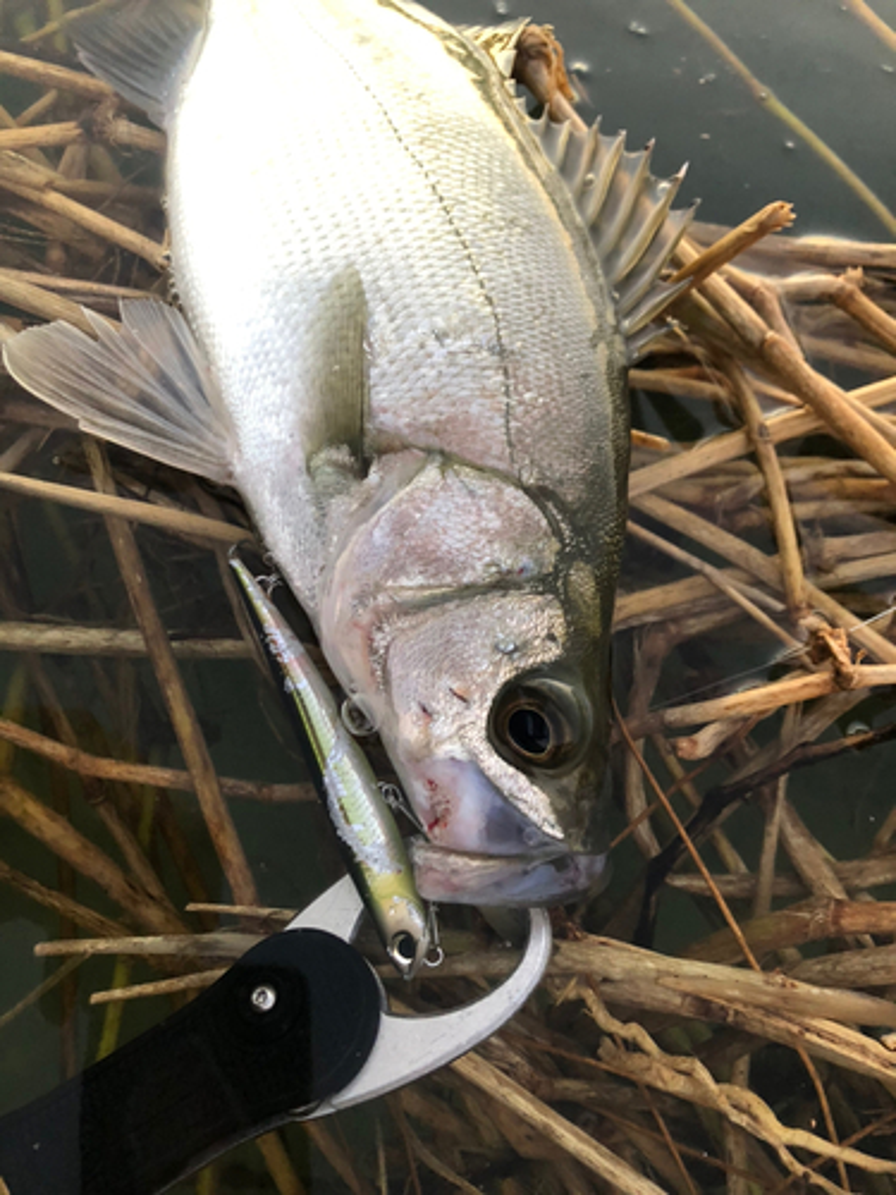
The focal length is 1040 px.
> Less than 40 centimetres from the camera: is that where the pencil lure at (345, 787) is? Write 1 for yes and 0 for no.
1
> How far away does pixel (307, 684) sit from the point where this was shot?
28.0 centimetres.
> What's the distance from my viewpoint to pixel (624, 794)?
32.5 centimetres.
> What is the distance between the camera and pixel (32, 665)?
31.7 centimetres.
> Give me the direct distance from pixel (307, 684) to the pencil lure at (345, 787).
3.0 centimetres.
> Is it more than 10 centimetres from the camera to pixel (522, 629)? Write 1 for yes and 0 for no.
1
